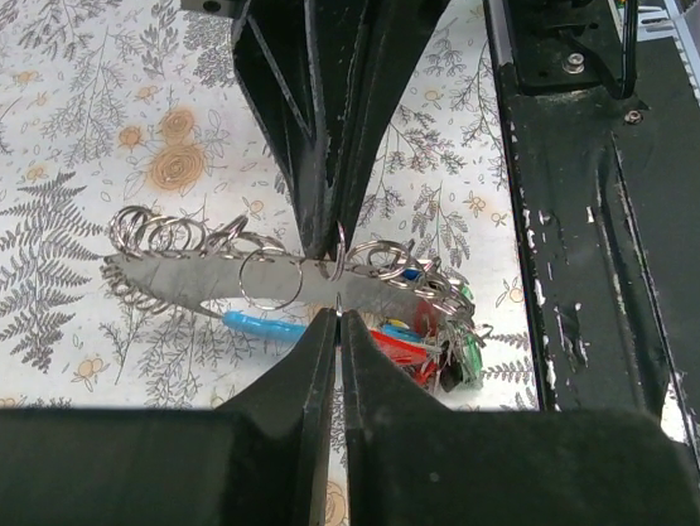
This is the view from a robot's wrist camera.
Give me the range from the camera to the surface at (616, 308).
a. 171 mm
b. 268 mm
b. 268 mm
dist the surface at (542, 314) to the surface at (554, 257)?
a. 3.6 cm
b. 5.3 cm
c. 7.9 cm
a. 3.6 cm
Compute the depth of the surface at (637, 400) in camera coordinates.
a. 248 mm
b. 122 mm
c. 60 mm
a. 248 mm
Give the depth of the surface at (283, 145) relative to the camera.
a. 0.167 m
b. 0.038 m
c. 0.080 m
a. 0.167 m
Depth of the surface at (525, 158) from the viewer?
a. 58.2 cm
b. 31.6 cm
b. 31.6 cm
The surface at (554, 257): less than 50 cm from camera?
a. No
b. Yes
b. Yes
